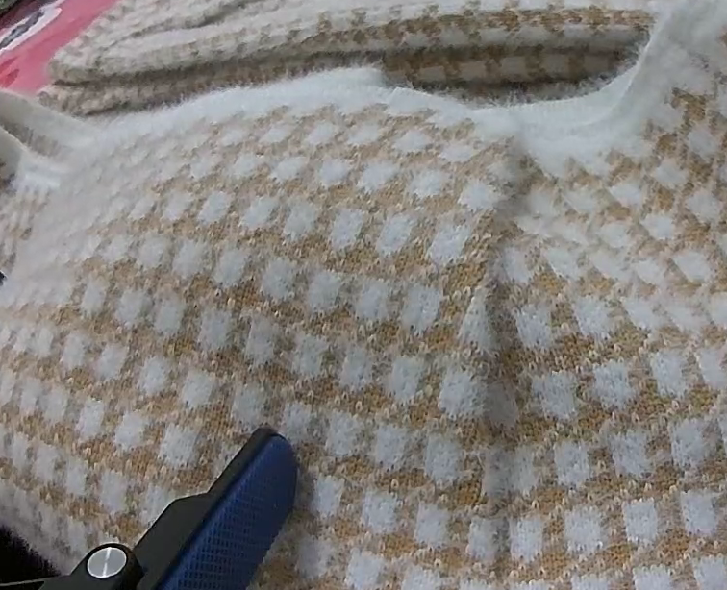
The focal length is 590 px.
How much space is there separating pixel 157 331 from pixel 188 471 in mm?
32

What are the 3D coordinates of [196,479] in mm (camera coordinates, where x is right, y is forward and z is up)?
(-37, 118, -38)

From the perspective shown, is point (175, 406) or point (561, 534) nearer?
point (561, 534)

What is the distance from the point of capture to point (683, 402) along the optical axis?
0.335 ft

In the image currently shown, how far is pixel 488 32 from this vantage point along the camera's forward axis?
0.168m

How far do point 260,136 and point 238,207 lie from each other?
2.2 centimetres

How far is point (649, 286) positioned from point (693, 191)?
0.027 meters

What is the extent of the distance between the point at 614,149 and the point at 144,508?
0.142 metres

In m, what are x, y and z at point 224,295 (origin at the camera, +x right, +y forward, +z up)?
(-0.031, 0.129, 0.000)

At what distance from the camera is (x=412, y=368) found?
0.389 feet

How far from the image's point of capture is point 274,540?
114mm

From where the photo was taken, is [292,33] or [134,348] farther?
[292,33]

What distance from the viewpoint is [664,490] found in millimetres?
99

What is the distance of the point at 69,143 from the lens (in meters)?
0.259

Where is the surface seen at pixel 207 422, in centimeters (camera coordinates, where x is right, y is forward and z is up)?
(-3.5, 12.3, -2.7)

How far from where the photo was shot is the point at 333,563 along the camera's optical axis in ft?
0.363

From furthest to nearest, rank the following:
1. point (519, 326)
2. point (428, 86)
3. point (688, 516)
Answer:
point (428, 86) → point (519, 326) → point (688, 516)

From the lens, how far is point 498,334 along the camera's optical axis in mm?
117

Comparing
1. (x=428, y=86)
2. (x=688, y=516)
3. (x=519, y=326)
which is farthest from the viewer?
(x=428, y=86)

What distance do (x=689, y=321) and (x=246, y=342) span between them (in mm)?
94

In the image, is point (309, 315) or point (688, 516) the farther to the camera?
point (309, 315)

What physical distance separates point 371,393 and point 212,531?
4.5cm

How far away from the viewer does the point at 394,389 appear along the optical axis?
0.391 feet
